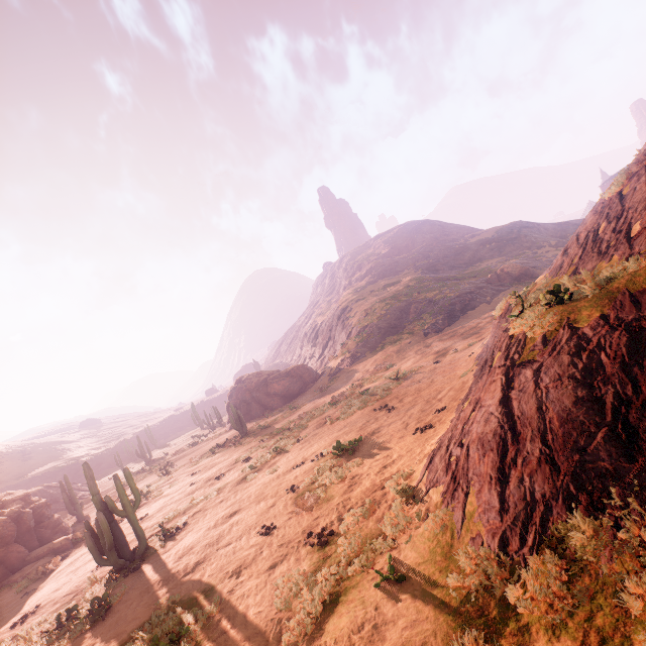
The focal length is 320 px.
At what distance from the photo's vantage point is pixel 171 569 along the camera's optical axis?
9.60m

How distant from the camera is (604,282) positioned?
595 centimetres

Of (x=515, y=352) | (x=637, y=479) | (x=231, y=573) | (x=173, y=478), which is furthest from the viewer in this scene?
(x=173, y=478)

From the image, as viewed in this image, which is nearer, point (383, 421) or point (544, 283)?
point (544, 283)

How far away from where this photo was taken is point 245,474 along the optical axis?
15.7m

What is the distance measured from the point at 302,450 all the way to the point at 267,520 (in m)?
5.61

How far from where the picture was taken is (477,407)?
694cm

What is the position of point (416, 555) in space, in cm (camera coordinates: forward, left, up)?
(570, -165, -410)

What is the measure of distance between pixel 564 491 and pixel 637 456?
3.31 feet

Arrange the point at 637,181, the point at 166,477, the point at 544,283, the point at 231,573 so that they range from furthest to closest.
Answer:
1. the point at 166,477
2. the point at 544,283
3. the point at 637,181
4. the point at 231,573

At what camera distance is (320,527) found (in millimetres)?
7934

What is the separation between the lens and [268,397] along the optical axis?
35.7m

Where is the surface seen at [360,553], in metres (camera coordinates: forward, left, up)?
(6.47, -0.76, -4.62)

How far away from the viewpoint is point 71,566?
14.0 m

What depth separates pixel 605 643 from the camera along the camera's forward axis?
3340 millimetres

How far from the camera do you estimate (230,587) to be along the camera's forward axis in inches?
289

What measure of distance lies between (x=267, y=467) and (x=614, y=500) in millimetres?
13484

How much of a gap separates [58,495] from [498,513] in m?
41.8

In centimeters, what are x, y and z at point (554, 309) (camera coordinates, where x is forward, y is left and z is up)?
(654, -469, 28)

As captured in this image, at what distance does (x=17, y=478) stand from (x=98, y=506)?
6227 cm

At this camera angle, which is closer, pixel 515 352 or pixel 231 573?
pixel 515 352

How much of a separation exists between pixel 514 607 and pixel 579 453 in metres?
2.24
